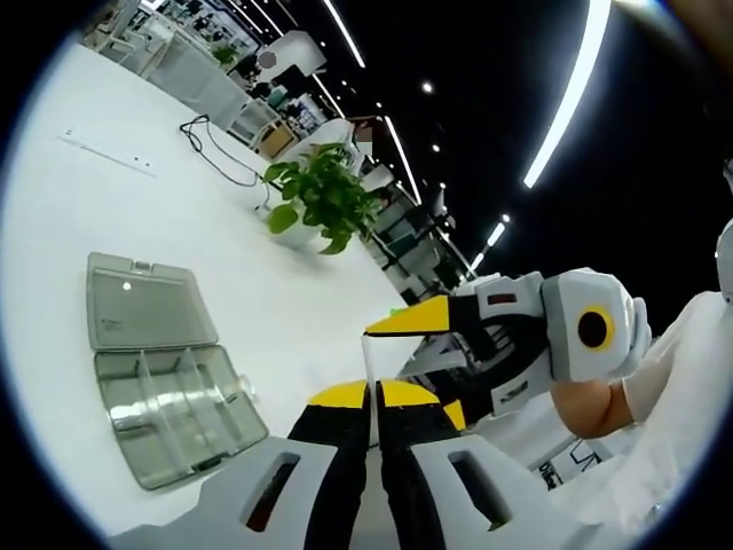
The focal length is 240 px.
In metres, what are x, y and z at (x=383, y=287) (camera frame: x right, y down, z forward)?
(0.069, 0.081, 1.461)

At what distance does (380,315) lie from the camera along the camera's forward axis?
1008 mm

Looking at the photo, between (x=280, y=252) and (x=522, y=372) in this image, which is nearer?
(x=522, y=372)

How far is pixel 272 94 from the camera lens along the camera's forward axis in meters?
2.640

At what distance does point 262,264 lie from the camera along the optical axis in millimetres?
499

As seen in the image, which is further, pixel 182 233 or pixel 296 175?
pixel 296 175

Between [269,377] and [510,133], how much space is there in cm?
362.8

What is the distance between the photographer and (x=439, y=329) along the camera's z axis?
128 mm

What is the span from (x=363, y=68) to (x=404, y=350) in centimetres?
518.2

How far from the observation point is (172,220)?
30.2 cm

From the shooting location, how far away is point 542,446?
1.193 metres

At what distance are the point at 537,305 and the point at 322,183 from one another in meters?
0.575

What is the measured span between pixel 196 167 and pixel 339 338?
0.582 m

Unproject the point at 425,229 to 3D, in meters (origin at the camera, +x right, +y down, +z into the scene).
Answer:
(0.518, -0.422, 2.263)

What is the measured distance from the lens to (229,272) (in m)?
0.380

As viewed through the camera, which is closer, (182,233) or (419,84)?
(182,233)

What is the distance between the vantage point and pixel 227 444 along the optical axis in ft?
0.576
